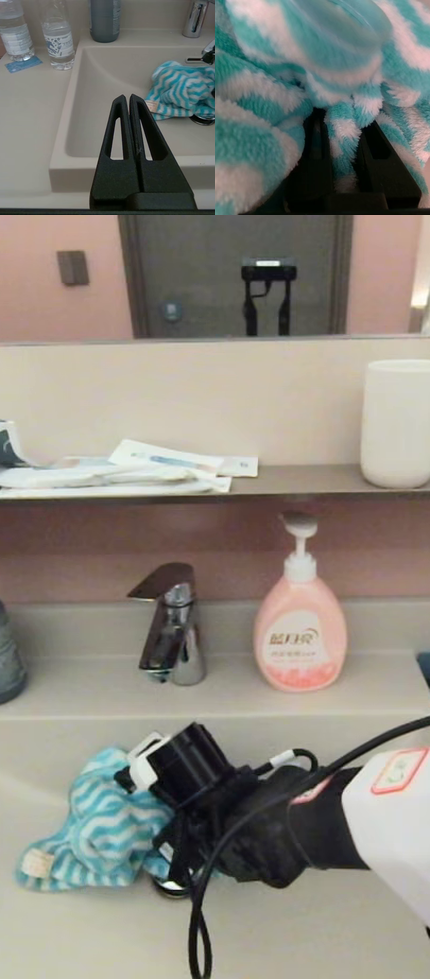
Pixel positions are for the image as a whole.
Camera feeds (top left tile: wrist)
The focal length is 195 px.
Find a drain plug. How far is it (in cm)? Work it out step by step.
Position in the image: (202, 119)
Opposite edges: (190, 118), (214, 122)
Span in pixels = √((214 − 190)² + (122 − 118)²) = 24 px
True span ≈ 5.3 cm
Depth = focal length × true span / span in pixels = 195 × 5.3 / 24 = 43.1 cm
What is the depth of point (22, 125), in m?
0.342
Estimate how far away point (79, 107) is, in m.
0.311
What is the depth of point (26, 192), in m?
0.257
